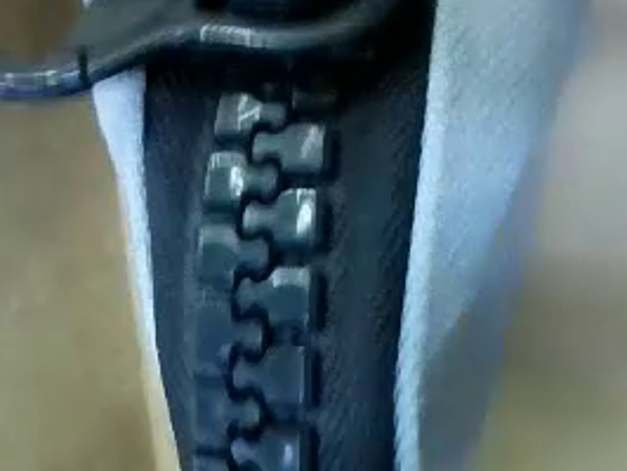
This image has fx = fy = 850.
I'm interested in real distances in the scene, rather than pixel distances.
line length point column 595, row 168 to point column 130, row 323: 119 mm
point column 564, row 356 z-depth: 187 mm
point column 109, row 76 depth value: 80 mm
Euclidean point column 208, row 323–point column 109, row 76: 26 mm
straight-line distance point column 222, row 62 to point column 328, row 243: 19 mm
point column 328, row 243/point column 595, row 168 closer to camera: point column 328, row 243
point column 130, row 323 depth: 214 mm
